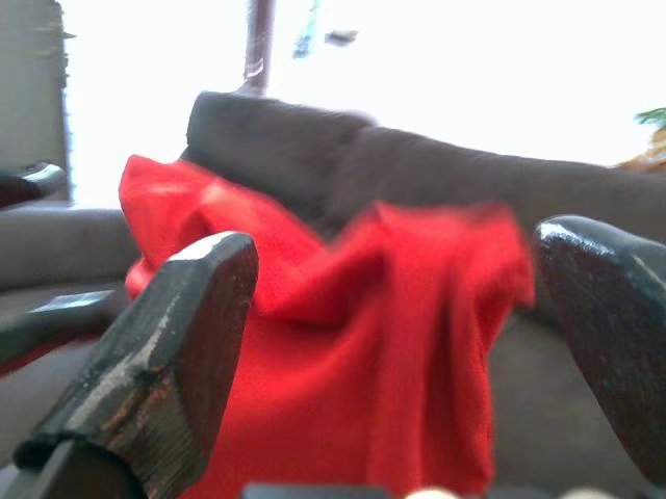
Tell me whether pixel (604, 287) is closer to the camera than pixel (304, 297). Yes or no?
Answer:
yes
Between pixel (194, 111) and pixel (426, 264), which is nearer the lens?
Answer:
pixel (426, 264)
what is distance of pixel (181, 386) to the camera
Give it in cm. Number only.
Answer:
6.1
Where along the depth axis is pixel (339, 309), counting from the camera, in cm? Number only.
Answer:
12.2
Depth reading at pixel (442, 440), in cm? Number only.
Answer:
9.9
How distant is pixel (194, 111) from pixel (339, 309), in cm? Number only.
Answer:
96.8
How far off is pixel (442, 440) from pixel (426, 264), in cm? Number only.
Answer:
4.2
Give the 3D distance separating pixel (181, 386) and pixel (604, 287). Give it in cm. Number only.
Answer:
7.4
